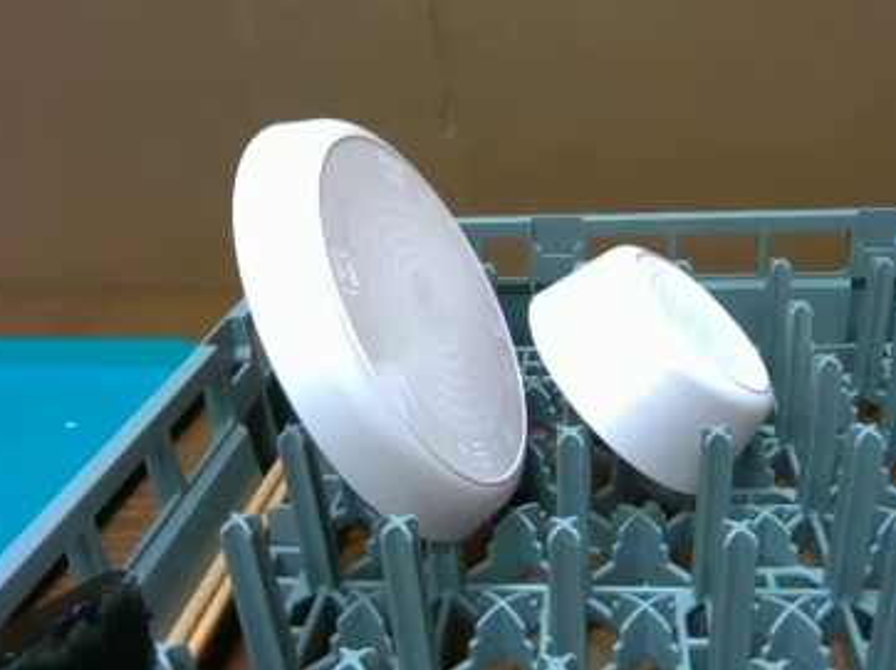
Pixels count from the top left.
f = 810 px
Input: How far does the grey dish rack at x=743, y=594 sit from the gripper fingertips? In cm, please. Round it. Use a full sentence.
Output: The grey dish rack at x=743, y=594 sits 17 cm from the gripper's fingertips.
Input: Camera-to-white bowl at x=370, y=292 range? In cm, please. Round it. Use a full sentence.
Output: The white bowl at x=370, y=292 lies at roughly 29 cm from the camera.
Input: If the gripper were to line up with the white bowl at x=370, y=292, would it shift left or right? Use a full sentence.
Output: From the hand's current position, the white bowl at x=370, y=292 is to the left.
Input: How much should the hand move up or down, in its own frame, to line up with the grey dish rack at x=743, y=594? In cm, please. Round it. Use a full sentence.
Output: In the tool frame, the vertical correction needed to align with the grey dish rack at x=743, y=594 is 11 cm down.
